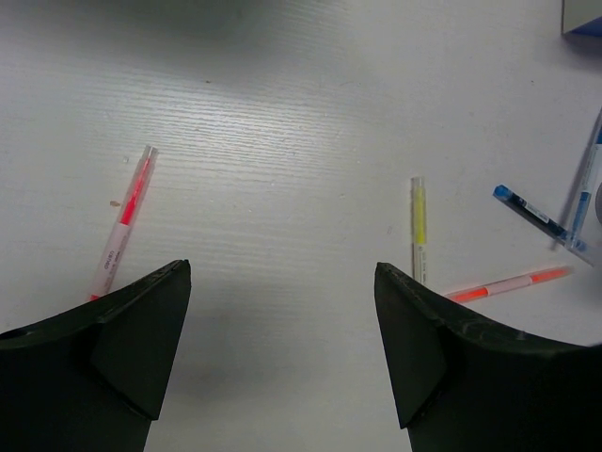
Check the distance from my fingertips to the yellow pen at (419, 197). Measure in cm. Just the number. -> 18.3
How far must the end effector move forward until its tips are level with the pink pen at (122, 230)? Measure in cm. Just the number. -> 7.0
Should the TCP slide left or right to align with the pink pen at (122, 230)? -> left
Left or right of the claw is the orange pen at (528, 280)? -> right
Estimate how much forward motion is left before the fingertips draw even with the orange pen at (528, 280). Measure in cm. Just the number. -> 9.5
